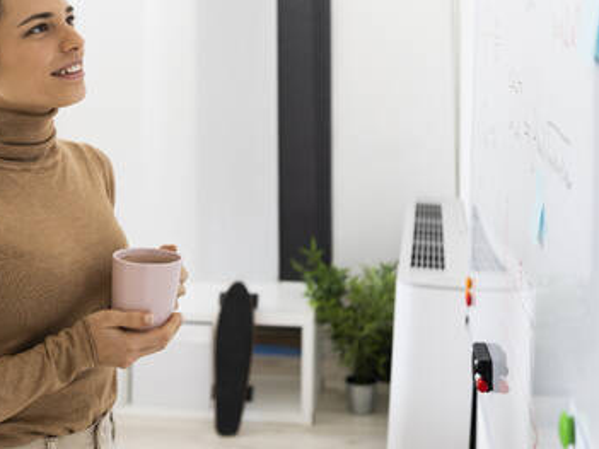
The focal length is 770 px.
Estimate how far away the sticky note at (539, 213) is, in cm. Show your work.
Endpoints: (539, 170), (540, 247)
Real size: about 7.0 cm
Apparent size = sqrt((540 - 539)^2 + (247 - 170)^2) = 77 px
Depth = focal length * real size / apparent size = 770 * 7.0 / 77 = 70.0 cm
